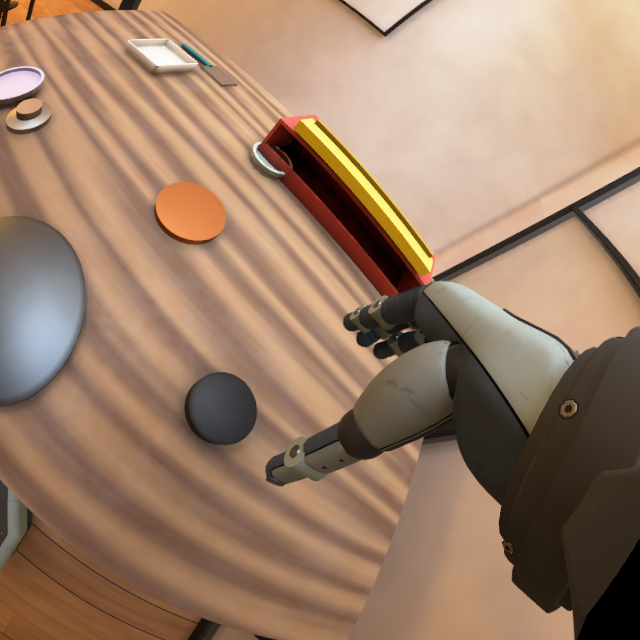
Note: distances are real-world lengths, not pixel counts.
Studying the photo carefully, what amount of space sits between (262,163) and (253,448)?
396mm

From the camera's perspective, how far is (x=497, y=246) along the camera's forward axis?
1237mm

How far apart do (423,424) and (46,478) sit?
265 mm

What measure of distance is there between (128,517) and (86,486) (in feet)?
0.139

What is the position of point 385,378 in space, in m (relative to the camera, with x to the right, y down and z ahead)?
(0.019, 0.017, 0.084)

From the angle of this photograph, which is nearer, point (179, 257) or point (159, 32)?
point (179, 257)

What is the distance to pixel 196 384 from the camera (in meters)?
0.236

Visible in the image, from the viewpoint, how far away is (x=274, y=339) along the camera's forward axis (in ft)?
1.091

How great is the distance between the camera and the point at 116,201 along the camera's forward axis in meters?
0.253

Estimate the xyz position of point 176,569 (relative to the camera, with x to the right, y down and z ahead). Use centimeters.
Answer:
(-12.3, 21.5, 16.9)

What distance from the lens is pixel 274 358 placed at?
0.323m

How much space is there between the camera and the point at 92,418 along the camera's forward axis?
18.1cm

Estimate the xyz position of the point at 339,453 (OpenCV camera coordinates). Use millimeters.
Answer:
(7, 45, 93)

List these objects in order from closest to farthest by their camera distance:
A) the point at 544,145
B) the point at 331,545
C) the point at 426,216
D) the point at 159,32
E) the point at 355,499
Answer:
1. the point at 331,545
2. the point at 355,499
3. the point at 159,32
4. the point at 544,145
5. the point at 426,216

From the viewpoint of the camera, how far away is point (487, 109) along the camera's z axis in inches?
43.30

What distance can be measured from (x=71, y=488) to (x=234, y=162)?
1.477 feet

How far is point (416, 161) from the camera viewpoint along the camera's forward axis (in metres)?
1.468

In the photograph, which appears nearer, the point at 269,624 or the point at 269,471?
the point at 269,471

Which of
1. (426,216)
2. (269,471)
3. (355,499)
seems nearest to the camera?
(269,471)

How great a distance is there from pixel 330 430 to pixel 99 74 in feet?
1.948

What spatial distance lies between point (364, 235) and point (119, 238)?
424mm

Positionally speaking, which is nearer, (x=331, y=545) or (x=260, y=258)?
(x=331, y=545)

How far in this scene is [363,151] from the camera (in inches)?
61.30
